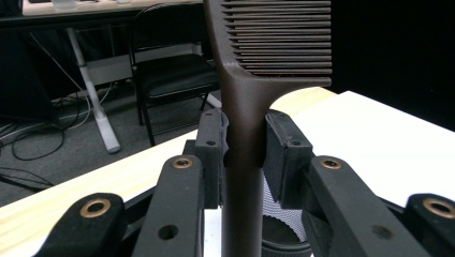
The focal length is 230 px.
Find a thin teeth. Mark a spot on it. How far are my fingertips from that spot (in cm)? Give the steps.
Where the fingertips would meet: pixel (247, 144), depth ≈ 11.4 cm
Thin teeth: pixel (278, 30), depth ≈ 9.6 cm
Forward = object depth - fingertip depth = 9.6 - 11.4 = -1.8 cm
Right of the fingertips ≈ 1.1 cm
Down from the fingertips ≈ -4.8 cm
Distance = sqrt(forward^2 + right^2 + down^2) = sqrt((-1.8)^2 + 1.1^2 + (-4.8)^2) = 5.2 cm
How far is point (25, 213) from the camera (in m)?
0.30
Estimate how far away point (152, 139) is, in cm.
115.5
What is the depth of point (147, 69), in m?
1.20
